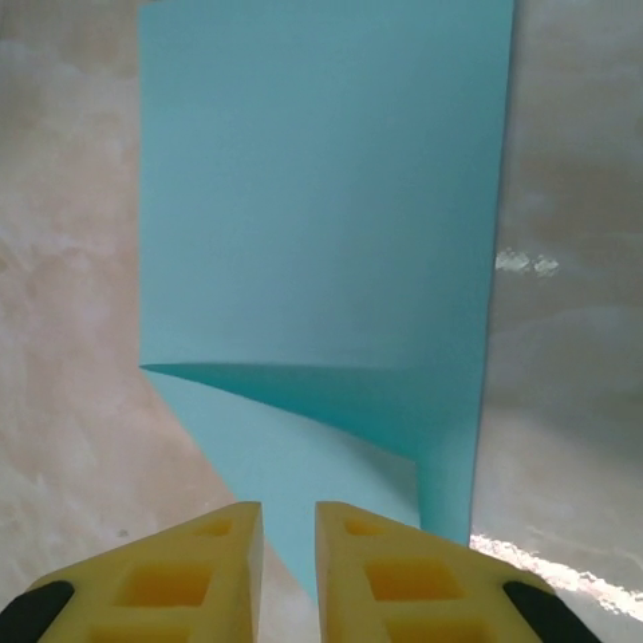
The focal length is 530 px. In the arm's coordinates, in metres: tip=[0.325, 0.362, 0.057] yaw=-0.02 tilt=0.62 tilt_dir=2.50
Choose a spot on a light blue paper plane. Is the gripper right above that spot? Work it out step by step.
Light blue paper plane: at (323, 134)
Where the gripper would land: (377, 452)
Offset right in the picture ≈ -0.014 m
Offset up in the picture ≈ 0.078 m
Picture right, in the arm's axes = (cos(yaw), sin(yaw)) = (cos(-0.02), sin(-0.02)) = (1.000, -0.020)
Picture up, in the arm's axes = (-sin(yaw), cos(yaw)) = (0.020, 1.000)
Move = offset right · picture right + offset up · picture up = -0.014 · (1.000, -0.020) + 0.078 · (0.020, 1.000) = (-0.012, 0.078) m
Target = tip + move = (0.325, 0.362) + (-0.012, 0.078) = (0.313, 0.440) m
Length of the move = √((-0.012)² + 0.078²) = 0.079 m
Lined up (within 0.02 m)? 0.079 ≥ 0.02, so no
